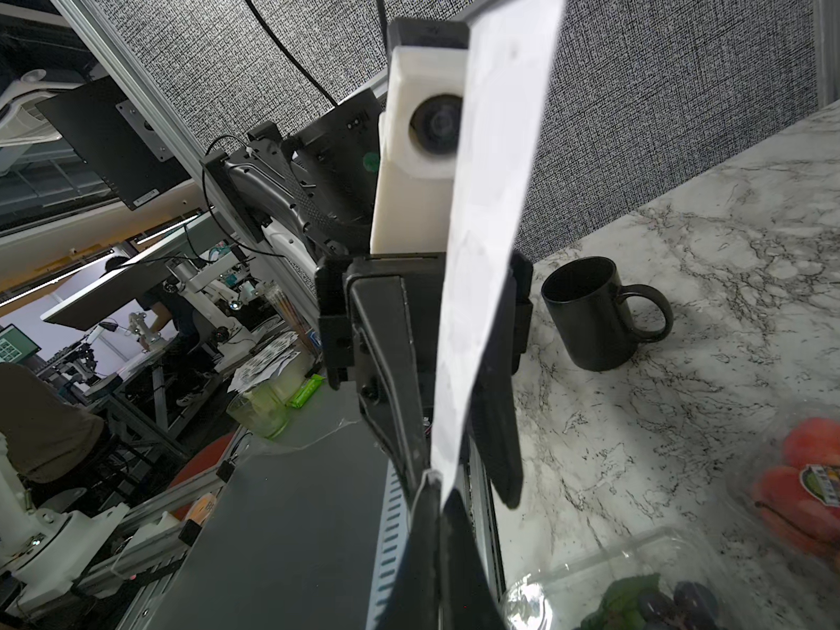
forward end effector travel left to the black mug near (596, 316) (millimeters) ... 284
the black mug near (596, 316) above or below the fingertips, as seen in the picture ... above
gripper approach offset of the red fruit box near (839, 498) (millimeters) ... 81
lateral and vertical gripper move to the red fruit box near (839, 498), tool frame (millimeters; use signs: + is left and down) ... [-232, 98]
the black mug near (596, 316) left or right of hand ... right
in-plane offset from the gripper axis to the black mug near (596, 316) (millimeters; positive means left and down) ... [-166, 92]
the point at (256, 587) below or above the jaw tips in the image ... below
